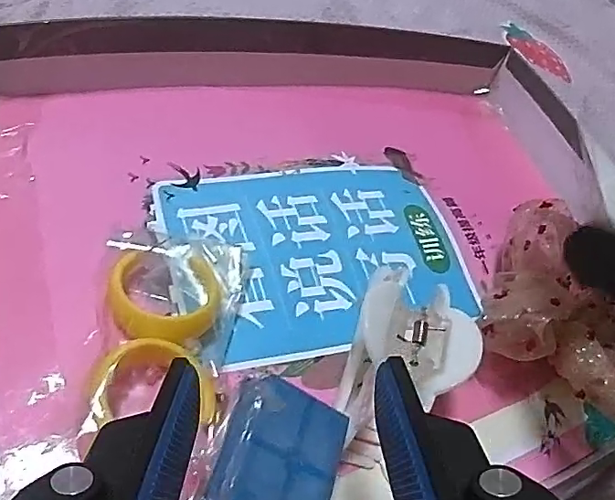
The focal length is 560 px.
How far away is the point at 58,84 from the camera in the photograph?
22.8 centimetres

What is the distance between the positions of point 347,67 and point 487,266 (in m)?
0.127

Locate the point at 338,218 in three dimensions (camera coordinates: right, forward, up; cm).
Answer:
(1.3, 22.9, 1.3)

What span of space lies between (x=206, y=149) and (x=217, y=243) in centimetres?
5.4

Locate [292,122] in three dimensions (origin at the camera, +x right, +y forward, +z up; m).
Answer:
(-0.007, 0.264, 0.061)

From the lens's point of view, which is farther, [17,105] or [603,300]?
[17,105]

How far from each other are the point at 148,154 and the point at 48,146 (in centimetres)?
4.3

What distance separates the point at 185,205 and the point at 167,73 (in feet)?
0.246

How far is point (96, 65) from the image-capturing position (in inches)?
9.10

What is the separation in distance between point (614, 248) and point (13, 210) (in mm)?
204

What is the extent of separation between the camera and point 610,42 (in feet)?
1.577

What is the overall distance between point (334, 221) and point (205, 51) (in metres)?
0.102

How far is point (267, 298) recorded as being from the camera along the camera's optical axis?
0.197m

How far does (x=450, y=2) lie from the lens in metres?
0.407

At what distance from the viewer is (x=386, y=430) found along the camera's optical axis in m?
0.103

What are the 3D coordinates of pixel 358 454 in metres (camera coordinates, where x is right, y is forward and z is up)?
(0.017, 0.171, -0.065)

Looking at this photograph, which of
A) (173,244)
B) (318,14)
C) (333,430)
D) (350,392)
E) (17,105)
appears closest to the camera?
(333,430)

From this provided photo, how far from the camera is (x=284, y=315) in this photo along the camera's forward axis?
19.5 cm

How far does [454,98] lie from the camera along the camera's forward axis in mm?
322

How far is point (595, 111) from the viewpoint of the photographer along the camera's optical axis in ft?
1.211

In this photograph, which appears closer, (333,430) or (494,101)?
(333,430)

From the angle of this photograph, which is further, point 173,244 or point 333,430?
point 173,244

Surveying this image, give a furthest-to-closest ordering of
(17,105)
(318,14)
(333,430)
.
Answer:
(318,14)
(17,105)
(333,430)
